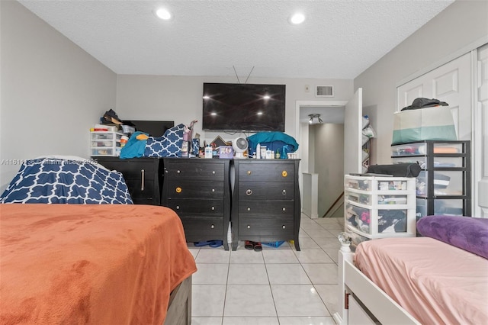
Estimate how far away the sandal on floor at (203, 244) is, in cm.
249.6
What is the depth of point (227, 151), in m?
2.508
